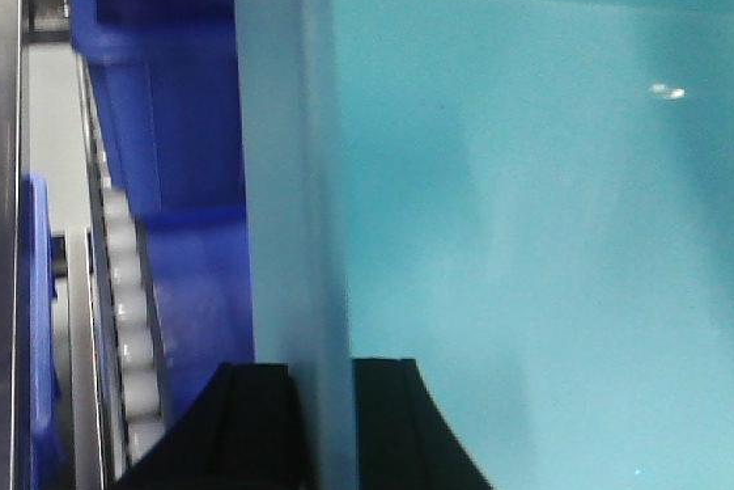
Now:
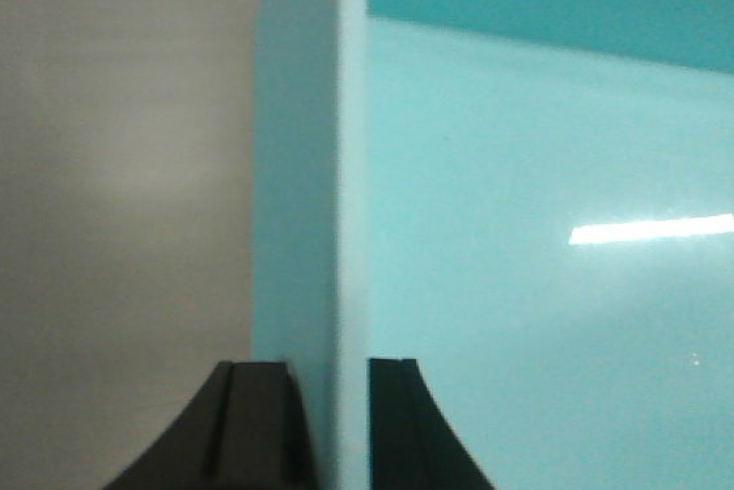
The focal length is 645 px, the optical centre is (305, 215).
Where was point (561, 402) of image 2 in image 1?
[580, 286]
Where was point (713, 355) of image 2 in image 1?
out of view
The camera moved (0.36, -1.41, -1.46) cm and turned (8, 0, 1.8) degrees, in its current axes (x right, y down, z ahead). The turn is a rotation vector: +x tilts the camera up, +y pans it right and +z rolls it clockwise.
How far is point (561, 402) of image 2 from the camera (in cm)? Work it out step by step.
Same point in image 1: (580, 286)
Lens distortion: small
Without the rotation = (580, 286) rotated by (-8, 0, -1.8) degrees = (590, 370)
Parallax in y = 370 - 402 = -32 px
Pixels from centre = 370 - 215 = 155 px
Depth = (focal length * move down - pixels from centre * move ahead) / parallax = (645 * (-1.41) - 155 * (-1.46)) / (-32) = (-909.45 - (-226.3)) / (-32) = -683.15 / (-32) = 21.3 cm
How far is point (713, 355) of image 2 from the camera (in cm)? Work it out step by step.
Same point in image 1: out of view, so can't triangulate
Estimated depth ~ 23.2 cm
